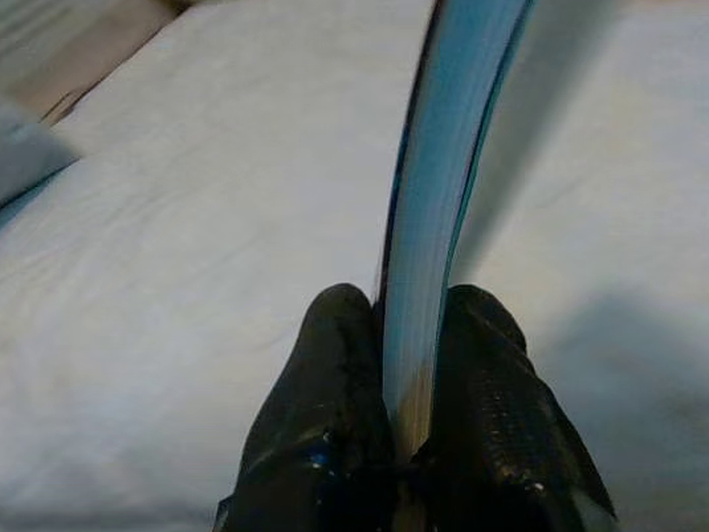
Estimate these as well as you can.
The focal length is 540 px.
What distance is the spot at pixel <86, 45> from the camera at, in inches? 37.7
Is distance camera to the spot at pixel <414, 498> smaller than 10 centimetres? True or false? True.
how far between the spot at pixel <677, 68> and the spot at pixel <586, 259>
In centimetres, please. 27.0
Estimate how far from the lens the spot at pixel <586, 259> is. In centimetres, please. 35.4
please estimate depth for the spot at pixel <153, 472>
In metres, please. 0.340
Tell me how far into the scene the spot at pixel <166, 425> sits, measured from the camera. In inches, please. 13.7
